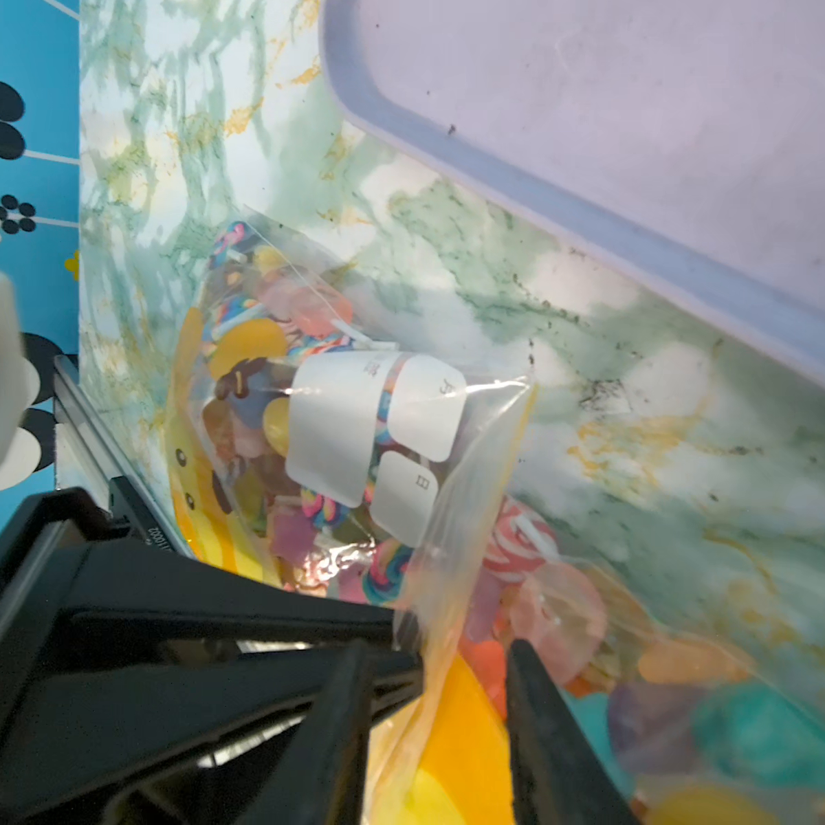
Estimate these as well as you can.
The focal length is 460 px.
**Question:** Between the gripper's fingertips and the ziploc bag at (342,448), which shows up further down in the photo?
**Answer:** the gripper's fingertips

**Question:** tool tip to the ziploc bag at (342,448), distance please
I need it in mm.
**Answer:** 68

